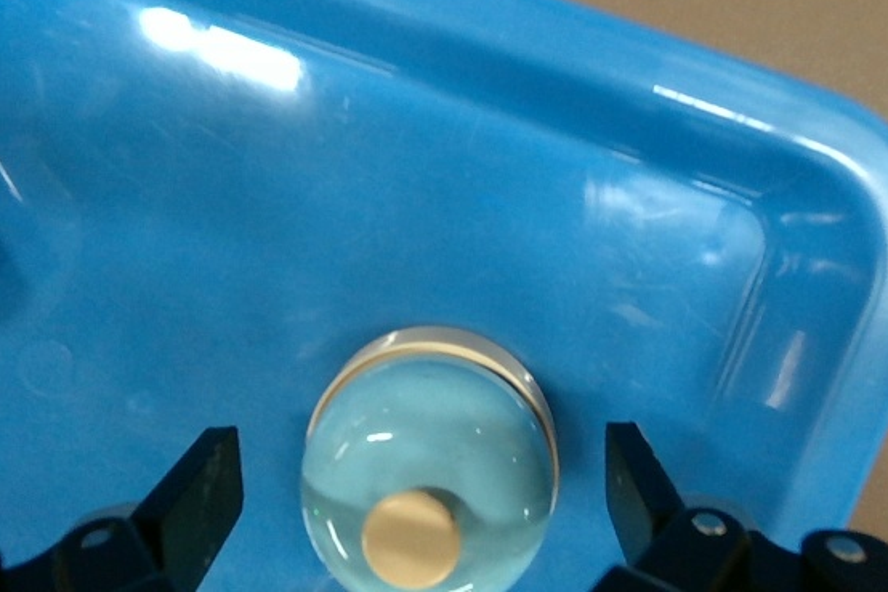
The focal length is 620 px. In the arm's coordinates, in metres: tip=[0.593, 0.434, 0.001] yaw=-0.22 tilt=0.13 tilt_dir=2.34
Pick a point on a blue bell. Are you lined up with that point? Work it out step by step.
Blue bell: pixel (430, 456)
Going straight down, the gripper lands at: (422, 435)
Gap right in the picture ≈ 0.008 m
Gap up in the picture ≈ 0.011 m (measured in the arm's xy plane; from this camera angle, the point appears below the landing spot)
Picture right, in the arm's axes = (cos(yaw), sin(yaw)) = (cos(-0.22), sin(-0.22)) = (0.976, -0.218)
Picture up, in the arm's axes = (-sin(yaw), cos(yaw)) = (0.218, 0.976)
Move = gap right · picture right + gap up · picture up = 0.008 · (0.976, -0.218) + 0.011 · (0.218, 0.976) = (0.010, 0.009) m
Target = tip + move = (0.593, 0.434) + (0.010, 0.009) = (0.603, 0.443) m
Length of the move = √(0.010² + 0.009²) = 0.013 m
Lined up (within 0.02 m)? 0.013 < 0.02, so yes
